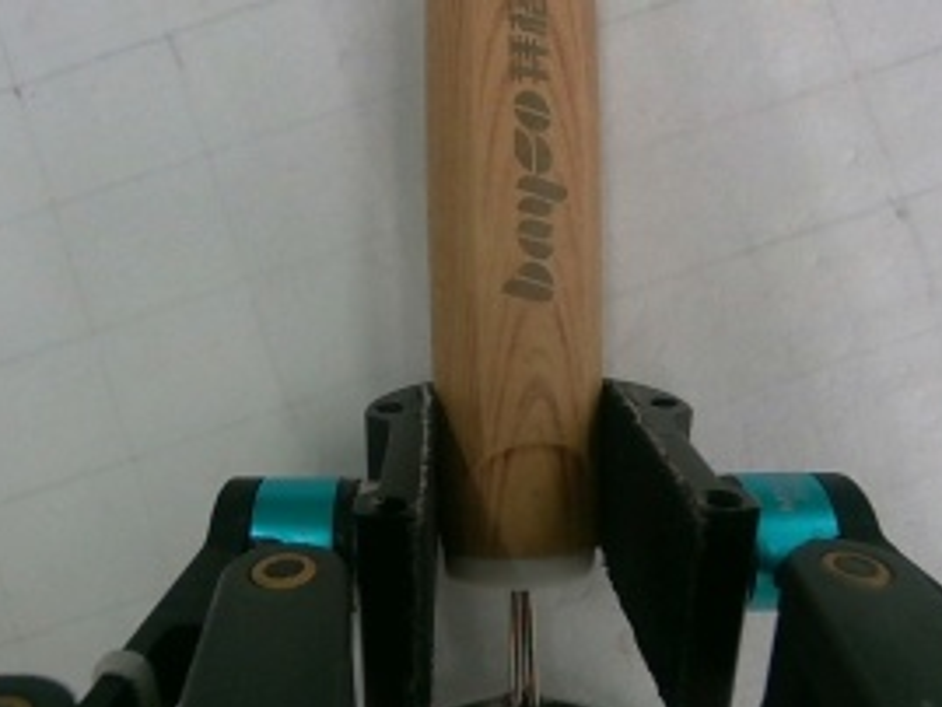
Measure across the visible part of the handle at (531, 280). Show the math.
True span ≈ 1.9 cm
Edge pixels: (432, 280), (600, 280)
Span in the image = 600 - 432 = 168 px
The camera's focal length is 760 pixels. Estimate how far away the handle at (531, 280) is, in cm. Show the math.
Depth = focal length × true span / span in the image = 760 × 1.9 / 168 = 8.6 cm
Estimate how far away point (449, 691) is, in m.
0.096
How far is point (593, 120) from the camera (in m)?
0.088
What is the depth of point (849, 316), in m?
0.111
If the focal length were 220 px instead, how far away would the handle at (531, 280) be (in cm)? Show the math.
Depth = focal length × true span / span in the image = 220 × 1.9 / 168 = 2.5 cm
